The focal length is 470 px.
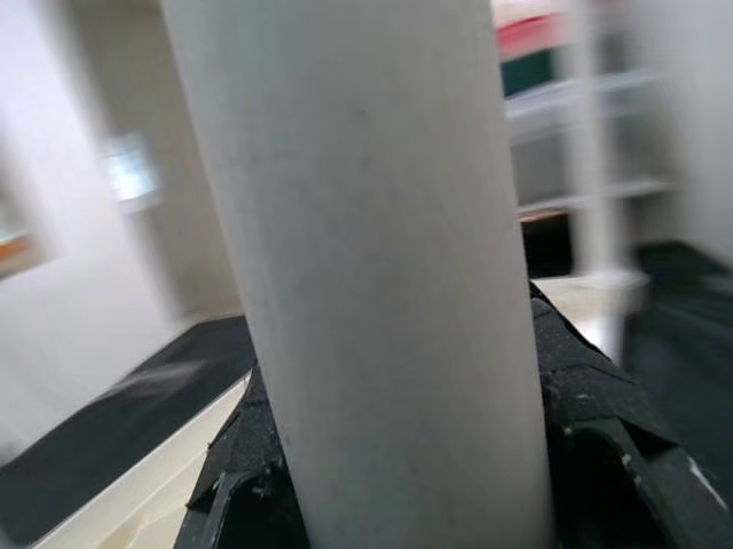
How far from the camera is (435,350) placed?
5.2 centimetres

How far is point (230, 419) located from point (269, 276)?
0.089 feet

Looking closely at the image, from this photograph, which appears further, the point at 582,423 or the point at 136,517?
the point at 136,517

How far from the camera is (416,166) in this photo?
0.053 meters

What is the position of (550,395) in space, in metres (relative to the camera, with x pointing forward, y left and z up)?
(0.063, -0.025, -0.017)

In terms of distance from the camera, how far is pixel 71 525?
0.920ft

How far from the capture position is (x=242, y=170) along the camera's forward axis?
5.4 centimetres

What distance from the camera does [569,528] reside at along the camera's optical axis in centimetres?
6.2

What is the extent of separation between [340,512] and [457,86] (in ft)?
0.173

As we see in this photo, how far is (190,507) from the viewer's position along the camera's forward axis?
60mm

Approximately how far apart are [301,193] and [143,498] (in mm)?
321

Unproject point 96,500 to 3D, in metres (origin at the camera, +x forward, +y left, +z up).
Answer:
(0.300, 0.175, -0.148)

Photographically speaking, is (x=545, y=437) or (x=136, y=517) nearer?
(x=545, y=437)

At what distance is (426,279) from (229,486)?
0.119 ft

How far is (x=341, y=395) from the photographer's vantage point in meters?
0.053

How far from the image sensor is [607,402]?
0.199 ft

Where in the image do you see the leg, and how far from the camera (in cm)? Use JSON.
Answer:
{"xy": [378, 287], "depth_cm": 5.2}
